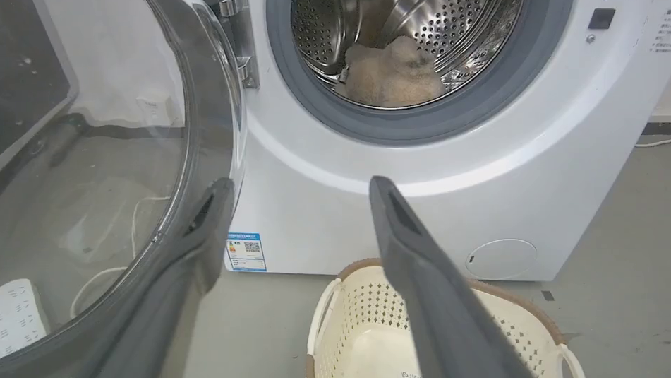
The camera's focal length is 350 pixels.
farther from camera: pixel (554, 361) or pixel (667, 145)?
That's pixel (667, 145).

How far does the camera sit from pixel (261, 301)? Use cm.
66.4 cm.

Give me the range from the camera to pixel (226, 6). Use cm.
It's roughly 35.2 cm from the lens.

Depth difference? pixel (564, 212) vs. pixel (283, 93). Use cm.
Around 9.6 cm, I think.

